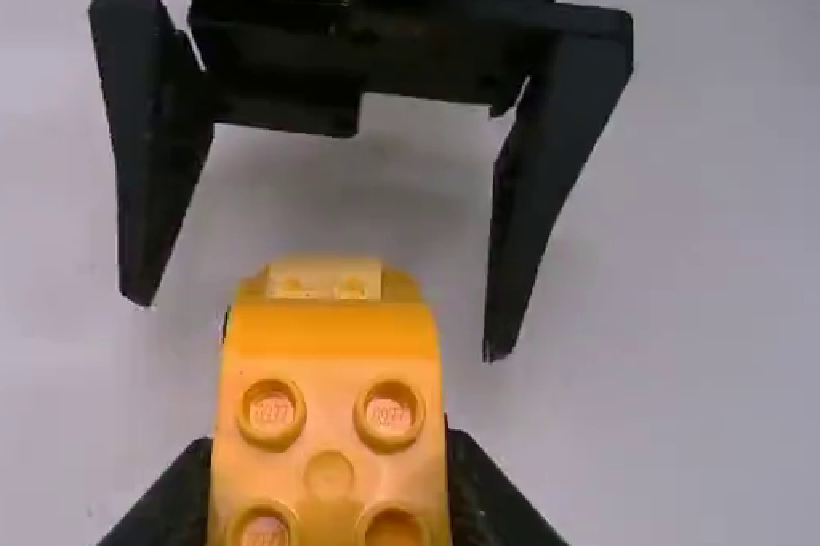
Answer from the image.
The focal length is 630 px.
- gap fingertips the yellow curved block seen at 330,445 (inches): 0.4
